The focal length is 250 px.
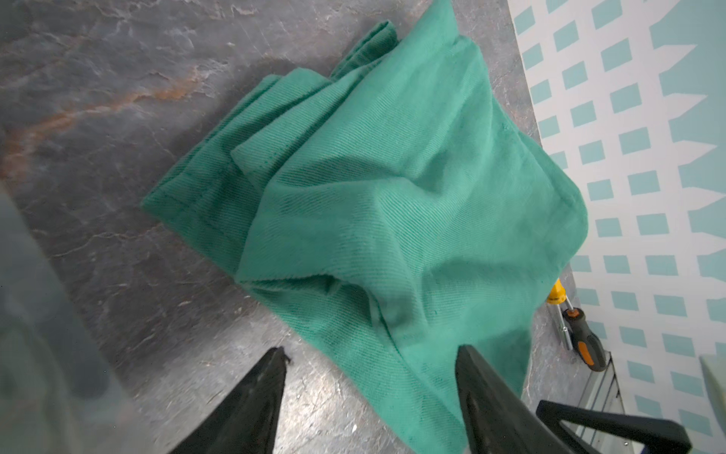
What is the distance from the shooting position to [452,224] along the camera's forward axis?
0.19 meters

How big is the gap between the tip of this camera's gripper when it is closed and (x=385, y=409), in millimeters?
72

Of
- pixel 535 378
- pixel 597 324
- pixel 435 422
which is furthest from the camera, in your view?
pixel 597 324

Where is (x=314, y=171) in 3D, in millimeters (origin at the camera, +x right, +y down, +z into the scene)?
(-26, -24, 131)

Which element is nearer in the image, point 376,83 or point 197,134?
point 197,134

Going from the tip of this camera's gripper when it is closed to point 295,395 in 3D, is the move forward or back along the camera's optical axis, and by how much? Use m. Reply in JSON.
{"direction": "forward", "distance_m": 0.051}

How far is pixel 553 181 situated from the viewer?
26.3cm

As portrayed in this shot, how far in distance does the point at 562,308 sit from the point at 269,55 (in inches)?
17.99

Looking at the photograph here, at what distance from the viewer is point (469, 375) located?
0.271 ft

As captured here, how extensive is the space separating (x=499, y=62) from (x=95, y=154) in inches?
17.10

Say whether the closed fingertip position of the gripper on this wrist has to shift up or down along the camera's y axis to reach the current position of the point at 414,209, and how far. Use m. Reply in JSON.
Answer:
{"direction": "up", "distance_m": 0.057}

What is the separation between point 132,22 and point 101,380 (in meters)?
0.15

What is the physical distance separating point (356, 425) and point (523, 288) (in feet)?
0.56

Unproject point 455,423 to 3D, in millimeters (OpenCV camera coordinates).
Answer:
(60, 126, 169)

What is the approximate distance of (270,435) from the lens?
8.3 centimetres

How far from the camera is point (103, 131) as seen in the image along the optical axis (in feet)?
0.37

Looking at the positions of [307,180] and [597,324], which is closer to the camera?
[307,180]

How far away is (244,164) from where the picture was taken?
0.12 m

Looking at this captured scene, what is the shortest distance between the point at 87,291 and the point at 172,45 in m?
0.12

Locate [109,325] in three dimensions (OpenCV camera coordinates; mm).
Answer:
(-108, 41, 107)

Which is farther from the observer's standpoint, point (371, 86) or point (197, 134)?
point (371, 86)

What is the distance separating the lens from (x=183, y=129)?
13.1cm

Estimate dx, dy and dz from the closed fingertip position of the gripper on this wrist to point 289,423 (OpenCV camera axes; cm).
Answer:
(-4.3, 5.6, 4.7)

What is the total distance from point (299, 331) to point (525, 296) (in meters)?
0.20

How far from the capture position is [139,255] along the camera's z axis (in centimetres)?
11.5

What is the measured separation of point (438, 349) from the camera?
0.16 m

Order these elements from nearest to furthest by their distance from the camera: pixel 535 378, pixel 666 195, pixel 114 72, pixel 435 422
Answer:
pixel 114 72
pixel 435 422
pixel 535 378
pixel 666 195
